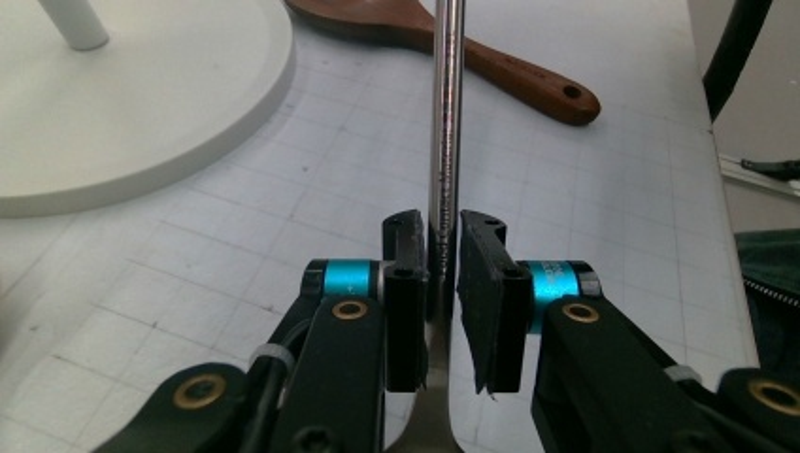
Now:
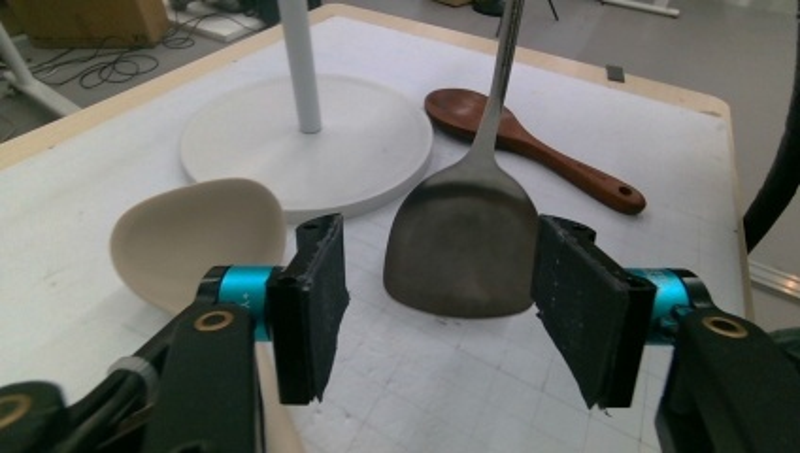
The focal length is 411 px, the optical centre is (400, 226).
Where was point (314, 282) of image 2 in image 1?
on the gripper
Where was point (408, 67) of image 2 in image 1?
out of view
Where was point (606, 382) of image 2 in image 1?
on the gripper
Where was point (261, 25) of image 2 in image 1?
out of view
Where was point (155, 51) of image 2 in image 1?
out of view
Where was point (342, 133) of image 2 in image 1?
[146, 44]
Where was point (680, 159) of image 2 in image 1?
[634, 37]
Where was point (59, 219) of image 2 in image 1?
out of view
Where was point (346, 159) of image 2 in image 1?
[151, 89]
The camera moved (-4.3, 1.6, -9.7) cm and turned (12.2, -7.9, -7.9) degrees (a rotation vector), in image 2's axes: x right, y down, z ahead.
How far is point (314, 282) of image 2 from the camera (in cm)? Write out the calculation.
Match in image 1: it moves with the camera, so can't triangulate
Depth ~ 7.7 cm
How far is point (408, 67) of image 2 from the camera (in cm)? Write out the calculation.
Match in image 1: out of view, so can't triangulate
Depth ~ 47.0 cm
